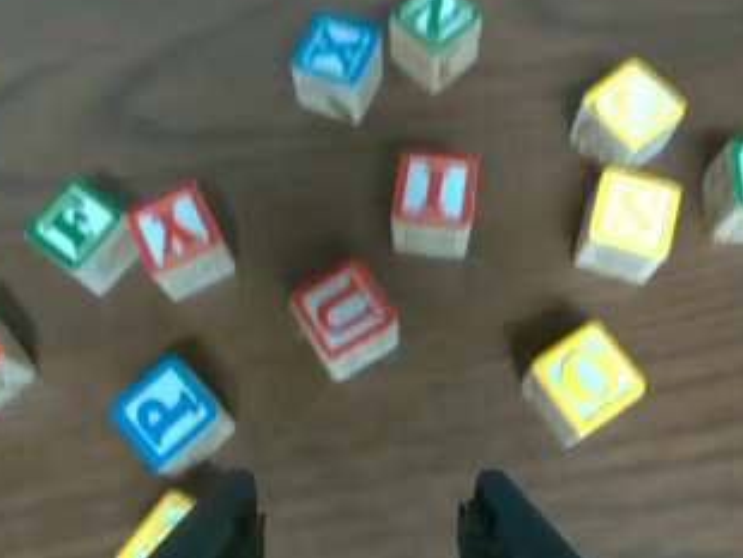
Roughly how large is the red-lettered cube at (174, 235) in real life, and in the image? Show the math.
Actual span ≈ 4.0 cm
Endpoints: (156, 198), (202, 288)
Apparent span = √((202 − 156)² + (288 − 198)²) = 101 px
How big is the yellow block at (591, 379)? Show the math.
Actual span ≈ 3.0 cm
Endpoints: (562, 340), (616, 413)
Apparent span = √((616 − 562)² + (413 − 340)²) = 91 px
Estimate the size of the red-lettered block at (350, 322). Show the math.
Actual span ≈ 3.6 cm
Endpoints: (323, 278), (373, 360)
Apparent span = √((373 − 323)² + (360 − 278)²) = 96 px
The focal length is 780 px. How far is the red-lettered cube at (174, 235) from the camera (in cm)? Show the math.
Distance from the camera = focal length × actual span ÷ apparent span = 780 × 4.0 ÷ 101 = 30.9 cm
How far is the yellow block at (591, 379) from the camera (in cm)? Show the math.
Distance from the camera = focal length × actual span ÷ apparent span = 780 × 3.0 ÷ 91 = 25.7 cm
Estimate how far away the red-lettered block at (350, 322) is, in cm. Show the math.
Distance from the camera = focal length × actual span ÷ apparent span = 780 × 3.6 ÷ 96 = 29.2 cm
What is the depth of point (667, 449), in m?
0.288
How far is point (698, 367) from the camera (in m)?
0.299
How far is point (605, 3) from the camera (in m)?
0.365
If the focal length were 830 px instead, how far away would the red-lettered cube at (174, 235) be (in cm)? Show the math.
Distance from the camera = focal length × actual span ÷ apparent span = 830 × 4.0 ÷ 101 = 32.9 cm
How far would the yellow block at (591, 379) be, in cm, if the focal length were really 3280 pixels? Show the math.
Distance from the camera = focal length × actual span ÷ apparent span = 3280 × 3.0 ÷ 91 = 108.1 cm
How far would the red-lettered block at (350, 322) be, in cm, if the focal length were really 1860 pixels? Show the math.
Distance from the camera = focal length × actual span ÷ apparent span = 1860 × 3.6 ÷ 96 = 69.8 cm
